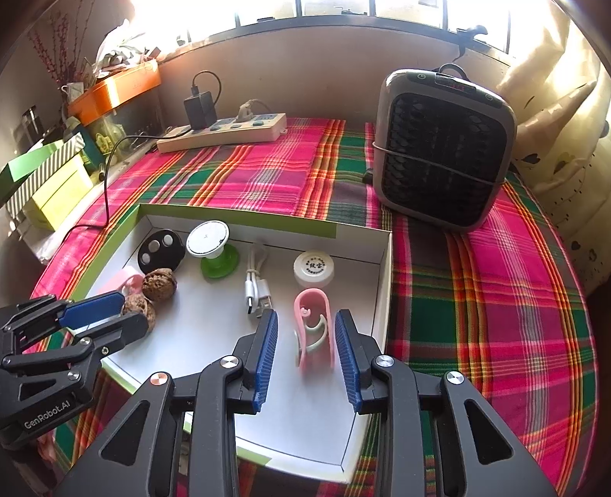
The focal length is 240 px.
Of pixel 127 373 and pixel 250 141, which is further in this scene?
pixel 250 141

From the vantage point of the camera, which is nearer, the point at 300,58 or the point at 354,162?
the point at 354,162

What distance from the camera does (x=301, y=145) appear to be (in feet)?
1.074

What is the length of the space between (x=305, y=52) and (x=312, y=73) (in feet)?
0.158

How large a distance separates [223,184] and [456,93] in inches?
10.04

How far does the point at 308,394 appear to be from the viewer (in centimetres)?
11.9

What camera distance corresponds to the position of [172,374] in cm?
12.6

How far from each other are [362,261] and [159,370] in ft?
0.557

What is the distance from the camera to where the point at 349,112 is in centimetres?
41.5

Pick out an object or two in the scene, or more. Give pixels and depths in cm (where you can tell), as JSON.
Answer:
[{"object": "pink plastic clip", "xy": [312, 329], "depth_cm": 13.2}, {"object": "white cardboard tray", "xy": [377, 306]}]

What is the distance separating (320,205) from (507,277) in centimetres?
19.5

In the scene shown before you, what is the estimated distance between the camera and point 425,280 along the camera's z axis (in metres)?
0.165

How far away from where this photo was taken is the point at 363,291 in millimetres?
160

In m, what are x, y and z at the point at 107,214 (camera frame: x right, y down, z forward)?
(-0.289, -0.053, 0.256)

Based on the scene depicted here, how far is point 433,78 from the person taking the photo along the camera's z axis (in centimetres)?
12.0

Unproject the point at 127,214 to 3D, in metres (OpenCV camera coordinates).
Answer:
(-0.241, -0.048, 0.254)

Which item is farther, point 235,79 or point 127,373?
point 235,79

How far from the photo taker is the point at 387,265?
0.448 feet
